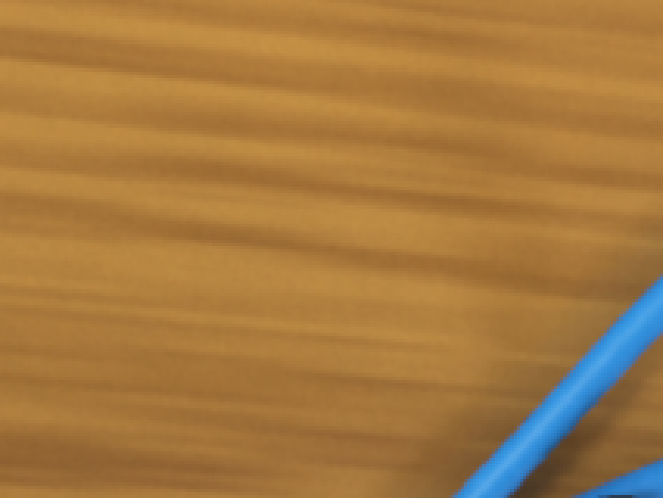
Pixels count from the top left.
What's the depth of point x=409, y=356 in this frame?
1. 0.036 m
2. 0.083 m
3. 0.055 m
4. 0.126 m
4
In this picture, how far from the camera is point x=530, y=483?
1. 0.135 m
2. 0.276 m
1
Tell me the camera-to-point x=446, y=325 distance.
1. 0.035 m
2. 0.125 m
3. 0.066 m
2
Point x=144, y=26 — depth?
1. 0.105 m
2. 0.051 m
1
